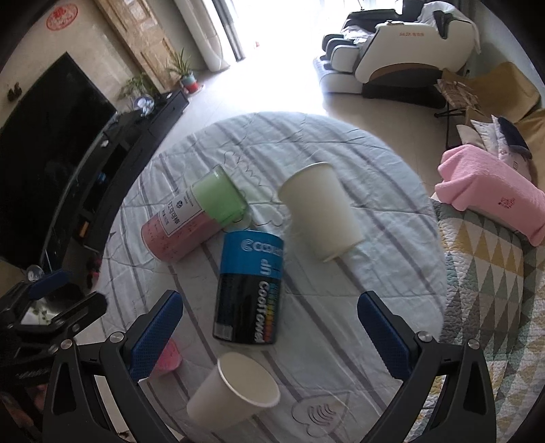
**Question:** If you stretched a string from the white paper cup at pixel (322, 211) straight to the blue-and-black can at pixel (250, 290), how long would it be (cm)? Round it. Number only.
**Answer:** 10

**Question:** I want to know how far the blue-and-black can at pixel (250, 290) is from the camera. In cm, please. Round it. Number only.
**Answer:** 18

**Question:** How wide do my fingers need to spread to hold the blue-and-black can at pixel (250, 290) (cm)? Round it. Number only.
**Answer:** 6

**Question:** Which has the larger depth value, the white paper cup at pixel (322, 211) or the pink-and-green canister at pixel (198, 217)?
**Answer:** pink-and-green canister

**Question:** Say the depth of the round table at pixel (385, 273). In cm, please. Round it. Number only.
**Answer:** 21

